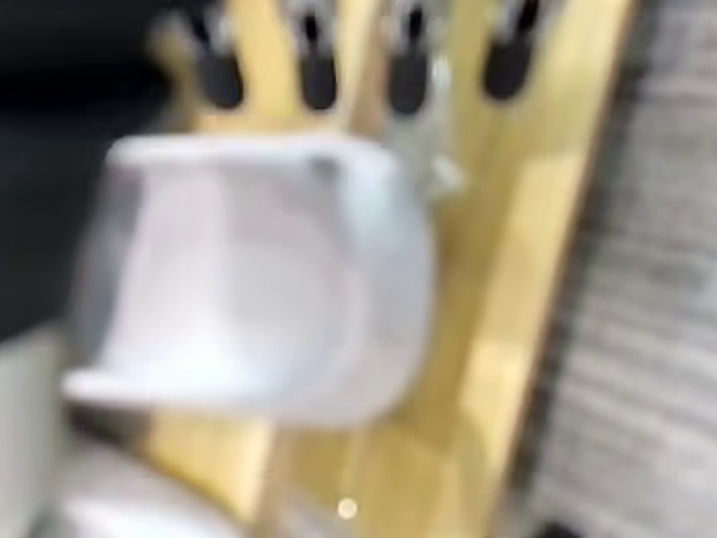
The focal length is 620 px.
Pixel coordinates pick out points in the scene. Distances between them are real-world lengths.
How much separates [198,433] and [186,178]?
0.240 ft

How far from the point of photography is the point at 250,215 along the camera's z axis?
0.496ft

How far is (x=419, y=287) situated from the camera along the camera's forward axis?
0.135 m

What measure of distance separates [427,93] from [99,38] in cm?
8.6

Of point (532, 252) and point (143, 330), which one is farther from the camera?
point (532, 252)

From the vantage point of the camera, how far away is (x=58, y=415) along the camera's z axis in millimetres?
119

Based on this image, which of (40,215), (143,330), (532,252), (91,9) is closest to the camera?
(91,9)

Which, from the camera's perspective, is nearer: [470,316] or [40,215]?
[40,215]

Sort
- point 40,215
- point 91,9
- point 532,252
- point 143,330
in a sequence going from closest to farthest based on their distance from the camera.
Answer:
1. point 91,9
2. point 40,215
3. point 143,330
4. point 532,252

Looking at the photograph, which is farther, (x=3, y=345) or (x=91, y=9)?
(x=3, y=345)

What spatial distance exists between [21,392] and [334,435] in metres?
0.228

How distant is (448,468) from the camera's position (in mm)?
280

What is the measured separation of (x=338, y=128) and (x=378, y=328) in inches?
2.37

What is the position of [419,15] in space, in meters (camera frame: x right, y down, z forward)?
(0.012, -0.048, 0.115)

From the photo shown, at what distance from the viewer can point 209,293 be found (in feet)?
0.522

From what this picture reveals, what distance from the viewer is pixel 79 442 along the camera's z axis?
208 mm

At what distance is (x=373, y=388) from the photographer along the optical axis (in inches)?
5.48

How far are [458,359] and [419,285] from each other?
5.77 inches

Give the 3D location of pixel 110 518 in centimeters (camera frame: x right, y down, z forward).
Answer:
(-6.2, 6.2, 17.3)

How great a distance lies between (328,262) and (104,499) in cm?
9.2

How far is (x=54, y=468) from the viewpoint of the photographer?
4.96 inches

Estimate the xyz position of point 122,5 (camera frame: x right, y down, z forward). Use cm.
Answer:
(-2.0, -2.2, 5.2)

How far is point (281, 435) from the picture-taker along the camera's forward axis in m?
0.179
